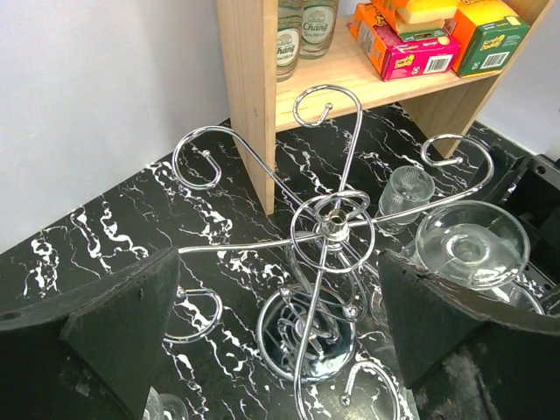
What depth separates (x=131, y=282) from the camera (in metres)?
0.101

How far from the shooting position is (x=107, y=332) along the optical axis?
0.087 meters

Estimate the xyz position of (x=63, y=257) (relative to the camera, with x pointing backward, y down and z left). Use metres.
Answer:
(-0.558, 0.074, 0.360)

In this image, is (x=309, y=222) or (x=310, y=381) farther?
(x=309, y=222)

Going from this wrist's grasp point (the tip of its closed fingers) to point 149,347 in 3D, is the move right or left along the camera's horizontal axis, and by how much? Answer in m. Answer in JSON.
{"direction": "left", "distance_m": 0.043}

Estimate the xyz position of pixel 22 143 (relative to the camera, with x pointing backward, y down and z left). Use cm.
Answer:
(-46.6, -9.7, 35.8)

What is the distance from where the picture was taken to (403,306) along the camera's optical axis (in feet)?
0.387

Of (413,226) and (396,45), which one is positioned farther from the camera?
(413,226)

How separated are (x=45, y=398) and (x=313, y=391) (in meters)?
0.460

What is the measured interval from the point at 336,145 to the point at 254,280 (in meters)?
0.333

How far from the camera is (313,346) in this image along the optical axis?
19.15 inches

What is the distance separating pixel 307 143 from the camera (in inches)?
27.82

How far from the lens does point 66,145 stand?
0.514m

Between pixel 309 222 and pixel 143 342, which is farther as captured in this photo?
pixel 309 222

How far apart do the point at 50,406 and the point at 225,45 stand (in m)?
0.524

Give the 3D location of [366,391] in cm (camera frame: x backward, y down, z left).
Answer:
(-46.8, 24.6, -11.7)

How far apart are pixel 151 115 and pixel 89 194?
18.3 centimetres

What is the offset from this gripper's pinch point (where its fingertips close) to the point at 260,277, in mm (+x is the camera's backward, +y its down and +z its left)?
(-402, 85, 32)

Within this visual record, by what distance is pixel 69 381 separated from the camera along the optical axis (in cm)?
7.2

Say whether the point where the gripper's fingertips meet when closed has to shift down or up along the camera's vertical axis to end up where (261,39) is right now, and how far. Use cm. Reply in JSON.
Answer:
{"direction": "up", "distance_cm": 19.1}

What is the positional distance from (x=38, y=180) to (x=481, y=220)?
0.589 m

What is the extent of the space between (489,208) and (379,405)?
0.375 m

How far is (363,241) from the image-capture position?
1.940 feet

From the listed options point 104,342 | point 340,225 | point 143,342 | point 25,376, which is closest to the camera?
point 25,376

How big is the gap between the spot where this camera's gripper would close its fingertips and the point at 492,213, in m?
0.131

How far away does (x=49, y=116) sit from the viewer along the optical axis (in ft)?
1.533

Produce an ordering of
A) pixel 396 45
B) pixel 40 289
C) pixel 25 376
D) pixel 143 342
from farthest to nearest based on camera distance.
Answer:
pixel 40 289
pixel 396 45
pixel 143 342
pixel 25 376
